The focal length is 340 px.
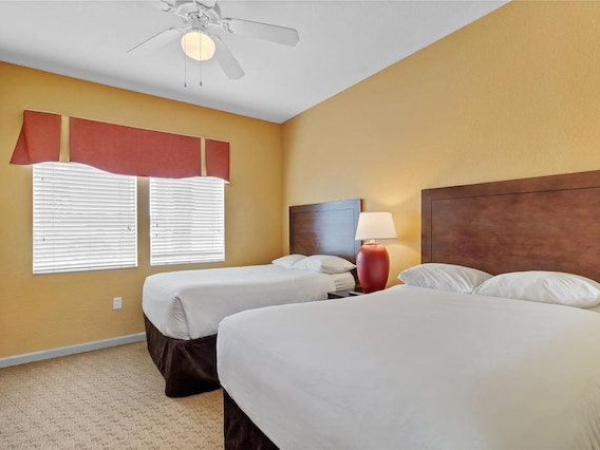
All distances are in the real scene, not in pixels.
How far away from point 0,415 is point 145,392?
0.84 meters

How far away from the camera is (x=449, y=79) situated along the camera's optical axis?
2.63 meters

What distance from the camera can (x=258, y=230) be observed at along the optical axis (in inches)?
175

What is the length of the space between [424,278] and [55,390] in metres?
2.81

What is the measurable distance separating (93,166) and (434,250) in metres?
3.26

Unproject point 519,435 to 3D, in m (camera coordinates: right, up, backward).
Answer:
(0.50, -0.48, -0.76)

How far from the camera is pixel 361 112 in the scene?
3.43 m

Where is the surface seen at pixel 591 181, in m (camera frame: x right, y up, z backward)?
(1.67, 0.25, -1.91)

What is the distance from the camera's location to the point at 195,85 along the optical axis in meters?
3.49

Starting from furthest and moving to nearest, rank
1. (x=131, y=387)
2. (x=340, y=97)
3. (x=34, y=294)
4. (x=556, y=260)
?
(x=340, y=97)
(x=34, y=294)
(x=131, y=387)
(x=556, y=260)

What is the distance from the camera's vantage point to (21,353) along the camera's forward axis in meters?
3.01

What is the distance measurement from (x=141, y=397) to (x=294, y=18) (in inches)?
114

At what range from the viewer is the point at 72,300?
325 cm

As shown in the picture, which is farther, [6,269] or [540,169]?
[6,269]

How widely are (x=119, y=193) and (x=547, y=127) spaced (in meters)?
3.71

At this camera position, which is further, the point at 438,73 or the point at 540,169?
the point at 438,73

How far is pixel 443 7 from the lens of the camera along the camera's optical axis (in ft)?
7.51

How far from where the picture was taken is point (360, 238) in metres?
2.91

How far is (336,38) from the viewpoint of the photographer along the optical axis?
8.64ft

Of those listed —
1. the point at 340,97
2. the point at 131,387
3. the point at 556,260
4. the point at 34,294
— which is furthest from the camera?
the point at 340,97

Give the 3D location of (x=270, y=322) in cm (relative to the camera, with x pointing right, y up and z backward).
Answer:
(-13, -44, -151)

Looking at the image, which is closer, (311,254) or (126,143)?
(126,143)

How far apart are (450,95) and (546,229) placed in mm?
1234
